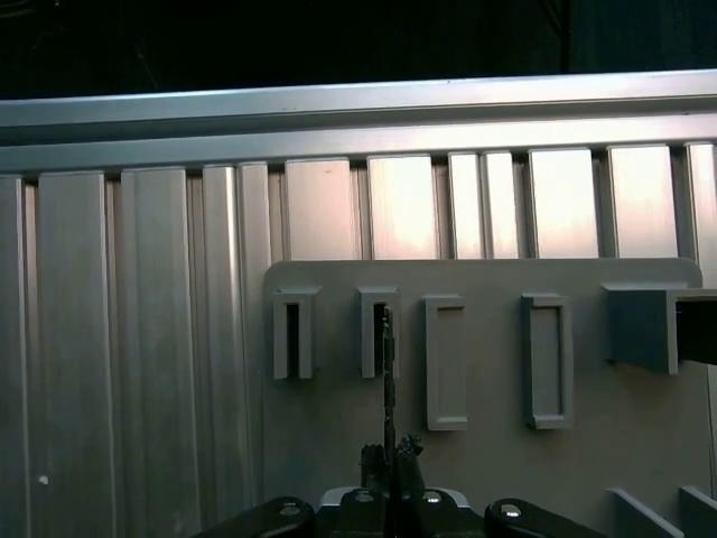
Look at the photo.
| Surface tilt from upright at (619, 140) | 90 degrees |
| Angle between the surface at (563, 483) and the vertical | 89 degrees |
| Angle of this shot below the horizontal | 87 degrees |
